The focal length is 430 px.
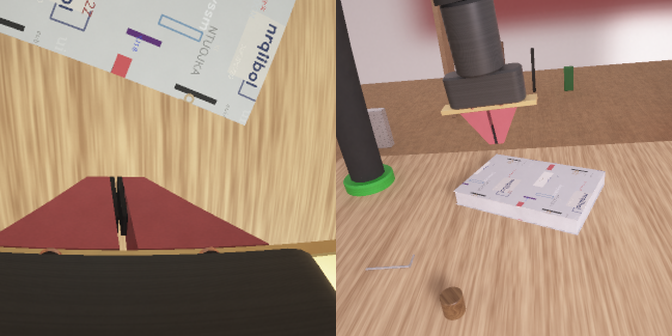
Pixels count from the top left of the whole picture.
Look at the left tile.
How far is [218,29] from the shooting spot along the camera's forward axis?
0.242 meters

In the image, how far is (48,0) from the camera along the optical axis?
21.1cm

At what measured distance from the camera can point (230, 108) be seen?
26.2cm

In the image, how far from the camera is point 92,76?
0.845ft
